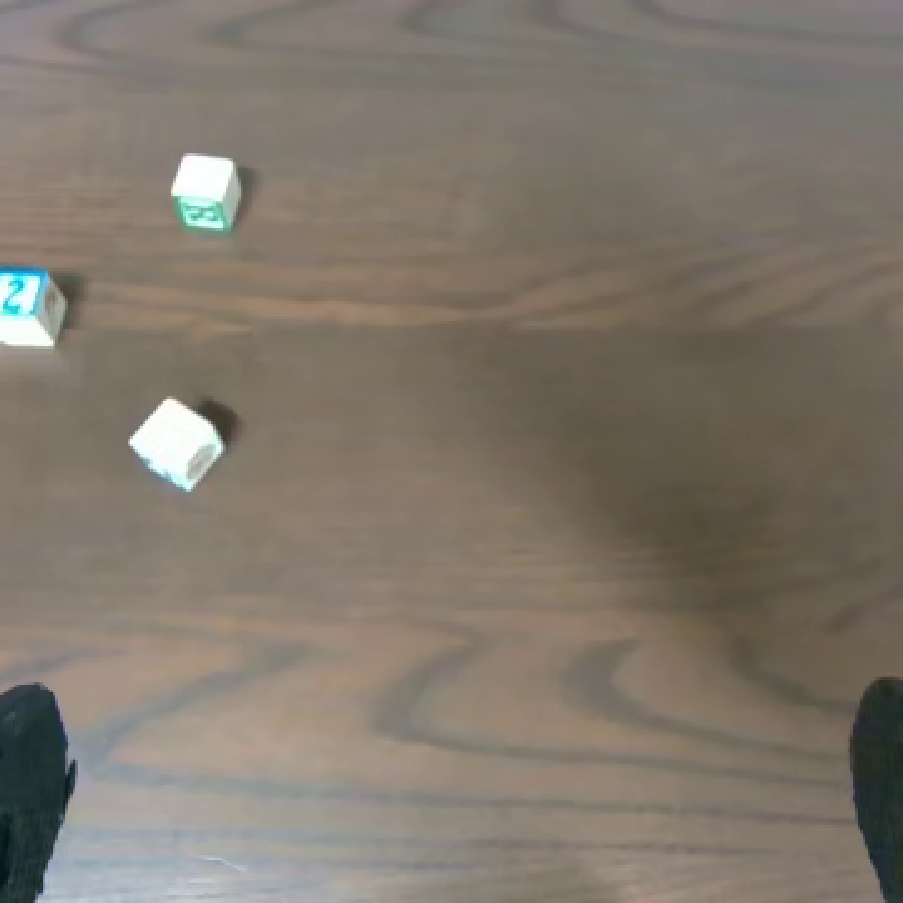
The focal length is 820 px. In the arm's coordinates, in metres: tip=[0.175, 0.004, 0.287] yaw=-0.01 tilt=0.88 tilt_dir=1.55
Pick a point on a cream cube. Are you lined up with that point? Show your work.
Cream cube: pixel (179, 442)
Where the gripper would land if it went straight down: (435, 816)
Gap right in the picture ≈ -0.130 m
Gap up in the picture ≈ 0.167 m
Picture right, in the arm's axes = (cos(yaw), sin(yaw)) = (cos(-0.01), sin(-0.01)) = (1.000, -0.010)
Picture up, in the arm's axes = (-sin(yaw), cos(yaw)) = (0.010, 1.000)
Move = gap right × picture right + gap up × picture up = -0.130 × (1.000, -0.010) + 0.167 × (0.010, 1.000) = (-0.128, 0.168) m
Goal = tip + move = (0.175, 0.004) + (-0.128, 0.168) = (0.047, 0.172) m
Distance to move = √((-0.128)² + 0.168²) = 0.211 m
Lined up (within 0.02 m)? 0.211 ≥ 0.02, so no
